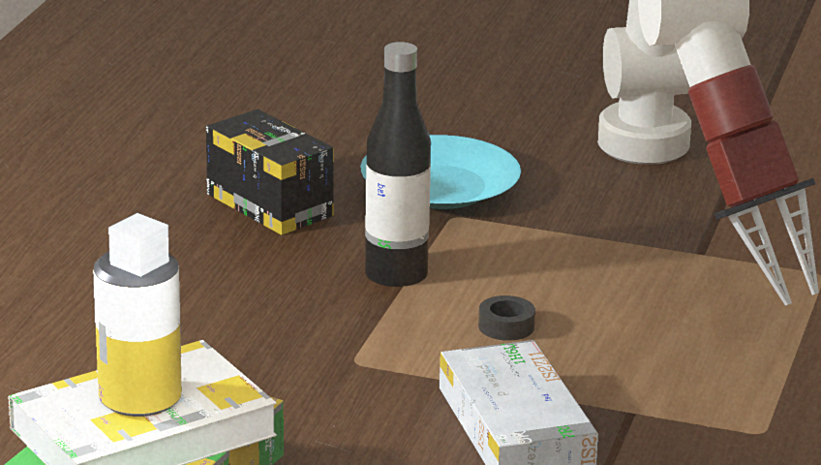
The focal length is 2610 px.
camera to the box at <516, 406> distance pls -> Approx. 2.20 metres.
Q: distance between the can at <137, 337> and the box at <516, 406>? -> Approx. 0.36 metres.
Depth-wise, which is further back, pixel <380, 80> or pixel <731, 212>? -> Pixel <380, 80>.
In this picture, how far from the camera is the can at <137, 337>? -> Approx. 2.02 metres.
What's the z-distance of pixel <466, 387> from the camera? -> Approx. 2.22 metres.
